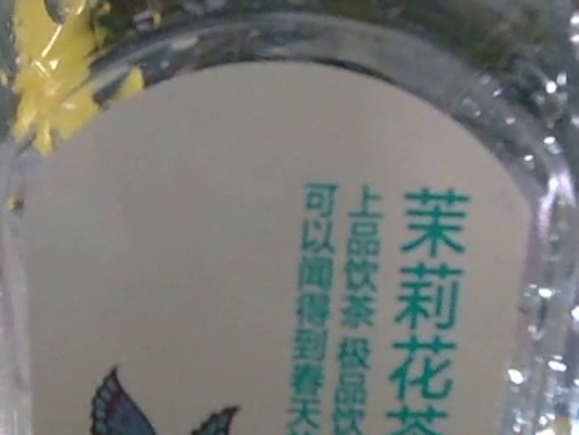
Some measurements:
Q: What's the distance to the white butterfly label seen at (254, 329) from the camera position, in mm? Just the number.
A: 54
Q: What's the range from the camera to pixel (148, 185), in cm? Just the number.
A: 5.3
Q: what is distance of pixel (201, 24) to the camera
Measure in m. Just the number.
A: 0.057
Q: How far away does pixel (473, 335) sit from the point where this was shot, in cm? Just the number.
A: 5.7
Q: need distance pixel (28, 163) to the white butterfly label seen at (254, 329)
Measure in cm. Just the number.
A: 2.2
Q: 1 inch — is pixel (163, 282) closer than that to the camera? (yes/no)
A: no
